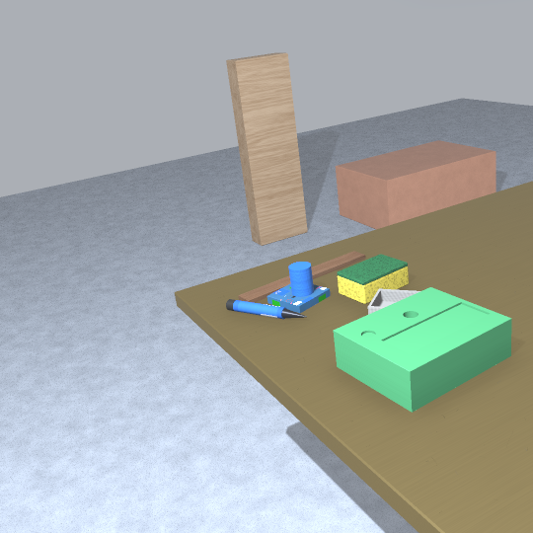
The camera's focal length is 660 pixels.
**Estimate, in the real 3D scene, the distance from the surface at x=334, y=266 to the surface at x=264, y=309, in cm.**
20.6

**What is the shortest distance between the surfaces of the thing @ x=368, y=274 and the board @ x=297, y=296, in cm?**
1.5

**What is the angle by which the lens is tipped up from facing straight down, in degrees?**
68

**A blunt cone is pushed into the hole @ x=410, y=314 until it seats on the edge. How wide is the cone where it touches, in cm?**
2.1

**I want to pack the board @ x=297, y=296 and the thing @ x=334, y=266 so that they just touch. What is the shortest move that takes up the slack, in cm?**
0.5

